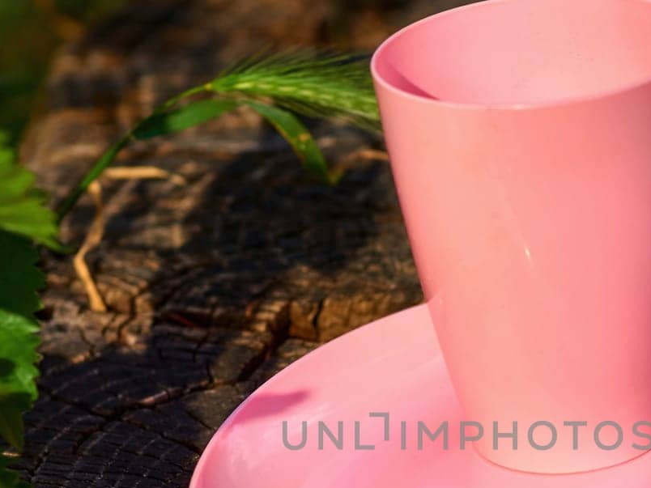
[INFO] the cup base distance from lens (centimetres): 51.7
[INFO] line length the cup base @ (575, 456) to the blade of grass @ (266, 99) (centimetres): 17.6
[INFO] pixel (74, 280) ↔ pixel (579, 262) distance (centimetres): 24.6
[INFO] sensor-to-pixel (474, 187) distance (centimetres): 47.0
